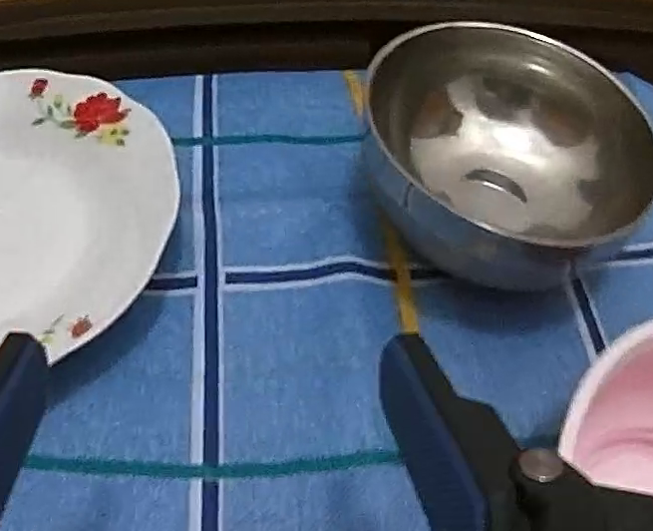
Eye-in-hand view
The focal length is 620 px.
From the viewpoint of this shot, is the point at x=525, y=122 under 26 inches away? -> yes
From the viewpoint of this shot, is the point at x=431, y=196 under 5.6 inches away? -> no
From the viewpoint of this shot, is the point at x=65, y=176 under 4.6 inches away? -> no
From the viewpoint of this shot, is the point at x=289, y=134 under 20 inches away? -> yes
